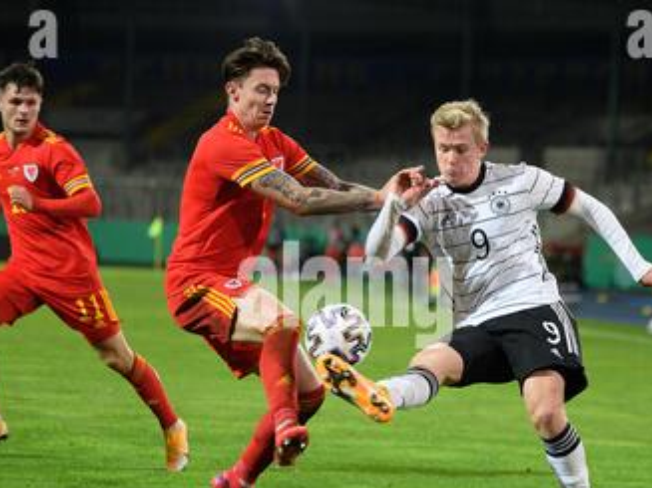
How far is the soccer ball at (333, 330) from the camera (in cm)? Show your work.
Opposite edges: (304, 334), (371, 334)
True size ≈ 32.9 cm
Size in pixels = 371 − 304 = 67 px
Focal length ≈ 3580 px
Depth = focal length × true size / size in pixels = 3580 × 32.9 / 67 = 1757.9 cm
